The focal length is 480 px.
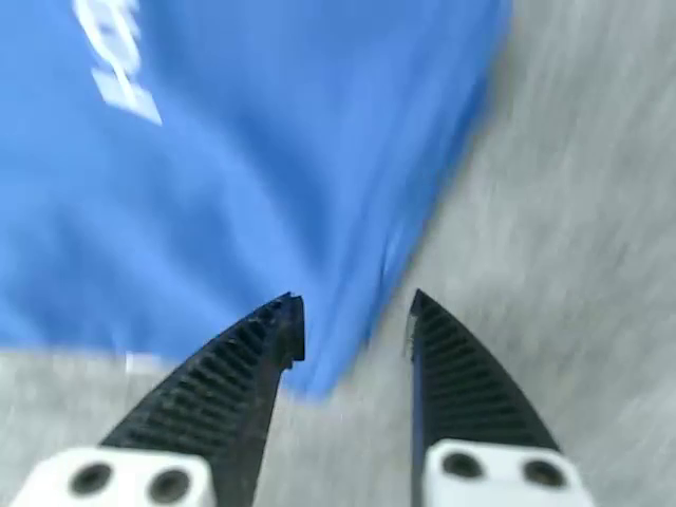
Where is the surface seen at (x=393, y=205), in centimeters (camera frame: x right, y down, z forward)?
(2.1, -1.5, 16.6)

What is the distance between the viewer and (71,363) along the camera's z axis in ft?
0.664

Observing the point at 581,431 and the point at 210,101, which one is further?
the point at 581,431

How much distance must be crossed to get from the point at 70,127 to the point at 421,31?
11.6 centimetres

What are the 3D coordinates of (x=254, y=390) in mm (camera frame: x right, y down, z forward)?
(-16, 29, 98)

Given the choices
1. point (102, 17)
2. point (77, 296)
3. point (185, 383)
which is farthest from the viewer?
point (77, 296)

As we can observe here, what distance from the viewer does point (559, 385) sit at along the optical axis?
202 mm

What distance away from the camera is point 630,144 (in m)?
0.162

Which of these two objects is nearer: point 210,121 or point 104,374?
point 210,121

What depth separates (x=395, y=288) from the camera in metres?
0.186

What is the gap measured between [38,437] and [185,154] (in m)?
0.159

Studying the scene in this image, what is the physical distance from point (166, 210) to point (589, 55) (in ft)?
0.487

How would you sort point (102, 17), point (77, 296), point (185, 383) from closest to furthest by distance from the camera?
point (185, 383) → point (102, 17) → point (77, 296)

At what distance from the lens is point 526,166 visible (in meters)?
0.167

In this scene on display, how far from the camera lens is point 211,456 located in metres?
0.079

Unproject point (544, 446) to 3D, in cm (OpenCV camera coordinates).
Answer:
(3.6, 3.3, 8.1)

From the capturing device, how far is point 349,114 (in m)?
0.154

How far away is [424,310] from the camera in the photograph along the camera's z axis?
124 millimetres

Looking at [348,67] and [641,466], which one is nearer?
[348,67]

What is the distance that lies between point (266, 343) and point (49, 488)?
0.174ft

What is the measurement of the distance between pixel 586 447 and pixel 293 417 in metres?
0.133

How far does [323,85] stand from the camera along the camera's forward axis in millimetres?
151
